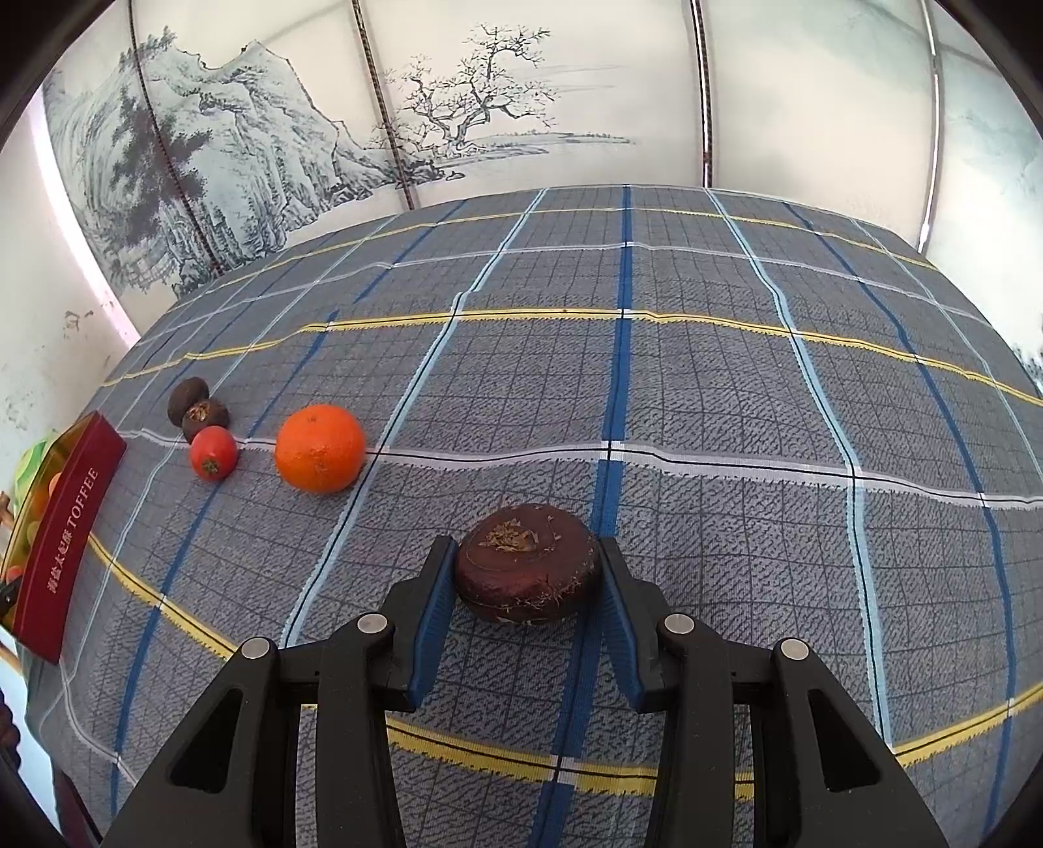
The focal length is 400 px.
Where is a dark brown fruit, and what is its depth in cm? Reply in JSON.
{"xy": [530, 563], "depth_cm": 10.0}
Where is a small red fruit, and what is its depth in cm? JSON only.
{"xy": [215, 451], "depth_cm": 17.2}
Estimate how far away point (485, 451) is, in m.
0.167
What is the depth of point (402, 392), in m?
0.204
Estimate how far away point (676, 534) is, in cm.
12.8
